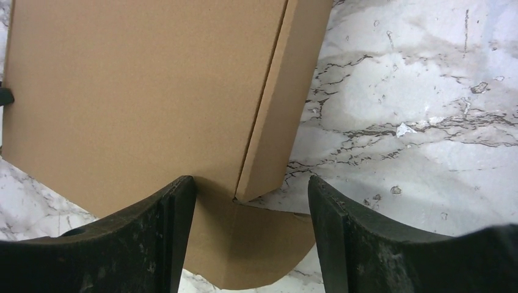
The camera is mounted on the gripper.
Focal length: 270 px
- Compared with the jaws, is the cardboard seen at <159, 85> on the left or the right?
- Left
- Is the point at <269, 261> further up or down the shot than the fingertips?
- Down
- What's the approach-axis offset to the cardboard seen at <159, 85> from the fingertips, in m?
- 0.050 metres
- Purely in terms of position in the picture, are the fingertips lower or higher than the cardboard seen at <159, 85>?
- Lower
